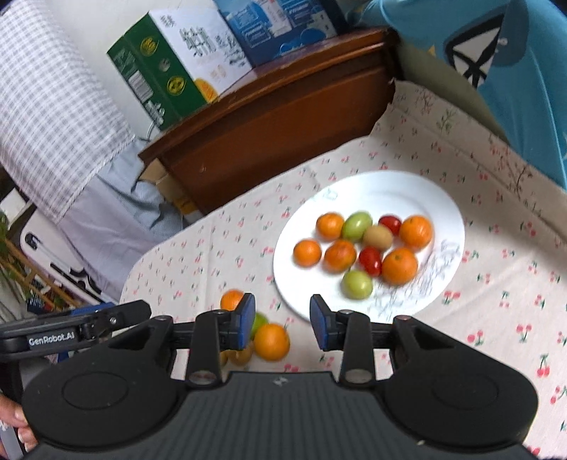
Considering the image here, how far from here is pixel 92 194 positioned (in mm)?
556

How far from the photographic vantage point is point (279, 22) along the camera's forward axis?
44.4 centimetres

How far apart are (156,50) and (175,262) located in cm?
35.4

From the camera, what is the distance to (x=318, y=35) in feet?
1.447

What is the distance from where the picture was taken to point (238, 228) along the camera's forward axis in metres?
0.395

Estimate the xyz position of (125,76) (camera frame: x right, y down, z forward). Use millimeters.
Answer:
(-263, -275, 329)

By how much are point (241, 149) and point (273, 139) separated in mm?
58

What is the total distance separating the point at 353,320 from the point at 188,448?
0.238ft

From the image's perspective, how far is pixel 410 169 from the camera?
310 millimetres

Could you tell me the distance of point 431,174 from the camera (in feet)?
0.931

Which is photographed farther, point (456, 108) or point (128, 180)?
point (128, 180)

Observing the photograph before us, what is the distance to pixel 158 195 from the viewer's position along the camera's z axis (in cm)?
66.0

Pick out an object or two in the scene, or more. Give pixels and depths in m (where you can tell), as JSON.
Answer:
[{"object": "green fruit", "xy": [259, 321]}, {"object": "brownish fruit", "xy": [377, 237], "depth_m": 0.237}, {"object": "white plate", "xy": [442, 212], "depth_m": 0.230}]

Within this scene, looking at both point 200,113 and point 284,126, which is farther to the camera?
point 284,126

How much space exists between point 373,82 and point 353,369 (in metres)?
0.420

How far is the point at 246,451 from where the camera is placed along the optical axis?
35 mm

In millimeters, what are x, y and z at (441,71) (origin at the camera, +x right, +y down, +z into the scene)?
(181, -187, 211)

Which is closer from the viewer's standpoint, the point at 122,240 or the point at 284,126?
the point at 284,126
